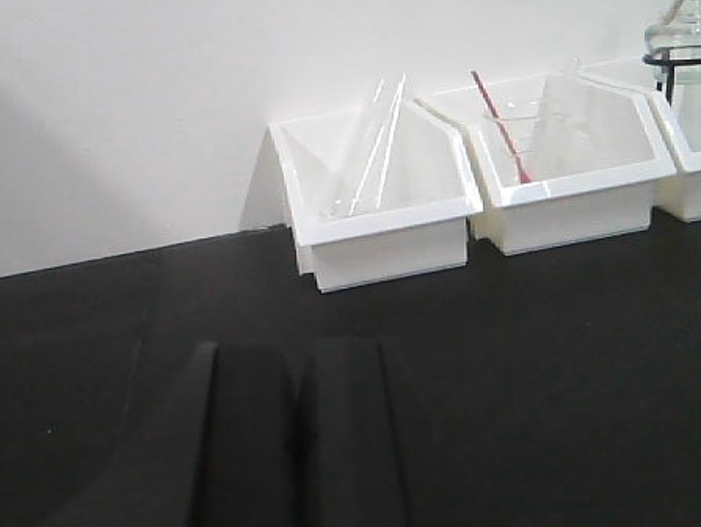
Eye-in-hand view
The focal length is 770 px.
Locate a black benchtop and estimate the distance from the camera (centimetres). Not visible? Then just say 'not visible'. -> (x=595, y=328), 54.3 cm
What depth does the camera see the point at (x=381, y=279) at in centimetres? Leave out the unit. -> 65.8
